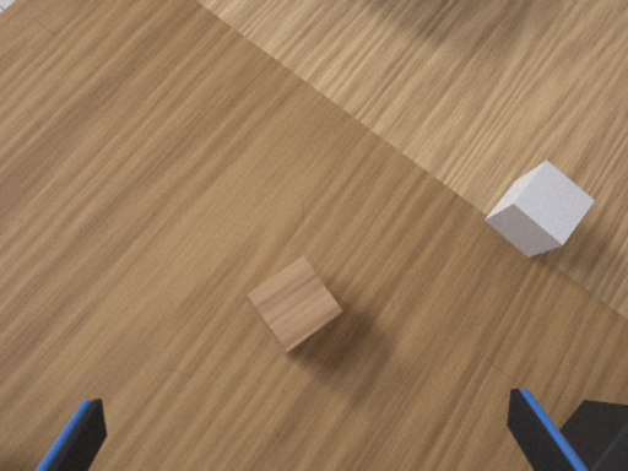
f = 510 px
Robot self-check: advance 4.8 centimetres in gripper direction; still short of the cube near [599, 434]? Reply YES or NO.
YES
how far to the cube near [540, 210] from the fingertips
[cm] Answer in a sentence.
Measured at the fingertips, my distance to the cube near [540, 210] is 15.8 centimetres.
Given the gripper's current pointing direction, how far ahead of the fingertips is the cube near [293, 304]? [cm] Answer in a sentence.
For the fingertips to be even with the cube near [293, 304], the arm must advance 7.7 centimetres.
